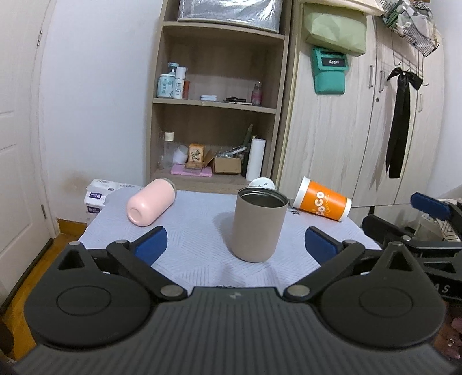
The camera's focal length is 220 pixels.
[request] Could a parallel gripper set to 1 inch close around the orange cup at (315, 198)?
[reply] no
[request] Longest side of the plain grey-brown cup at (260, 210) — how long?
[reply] Somewhere around 4.6 inches.
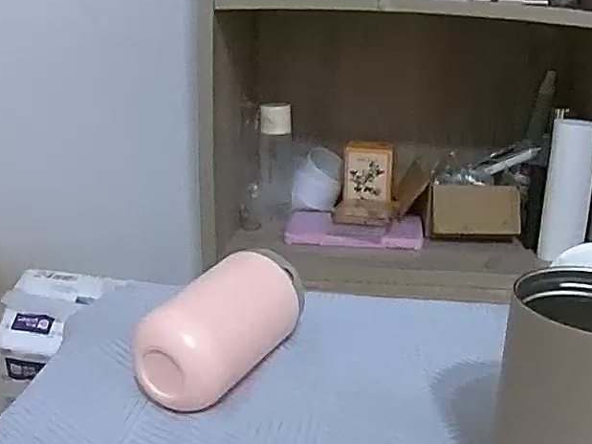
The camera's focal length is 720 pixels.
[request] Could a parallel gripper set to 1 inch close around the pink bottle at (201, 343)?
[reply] no
